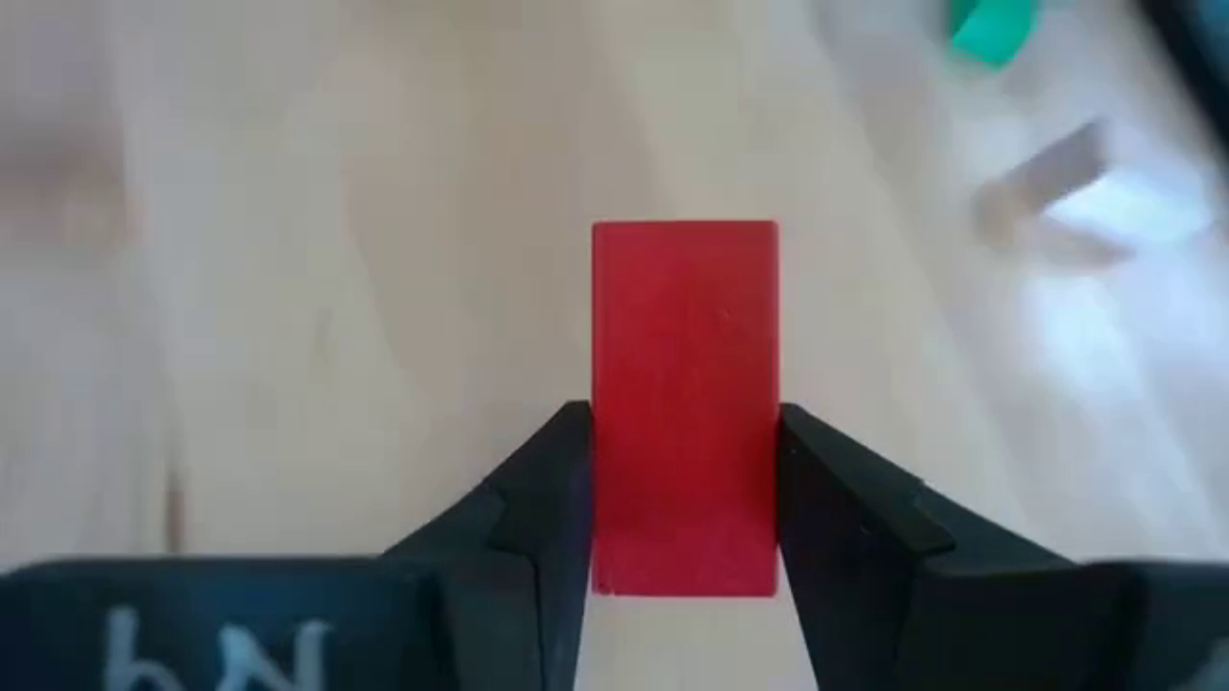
If the robot picked up the green block at (988,39), which horizontal direction would it need to carry it to reach the red block at (684,271)?
Left.
To drag the red block at (684,271) across to the green block at (988,39), does it go up or down in the image?
Up.
If the gripper picked up the red block at (684,271), would it bring it closer to the camera or farther from the camera to place it at the green block at (988,39)?
Farther.
